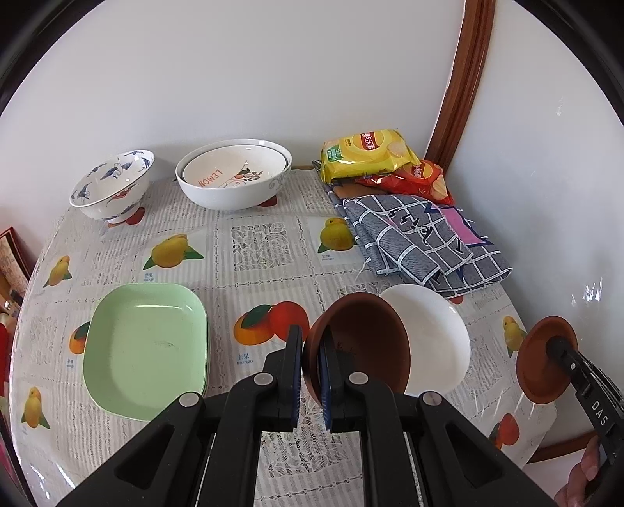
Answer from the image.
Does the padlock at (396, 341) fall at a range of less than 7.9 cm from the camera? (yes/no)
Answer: not found
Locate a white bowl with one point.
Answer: (436, 335)
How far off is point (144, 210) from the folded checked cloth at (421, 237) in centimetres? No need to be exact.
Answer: 48 cm
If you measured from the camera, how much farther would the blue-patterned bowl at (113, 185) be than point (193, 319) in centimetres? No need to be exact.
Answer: 12 cm
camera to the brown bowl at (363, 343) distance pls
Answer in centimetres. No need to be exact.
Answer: 14 cm
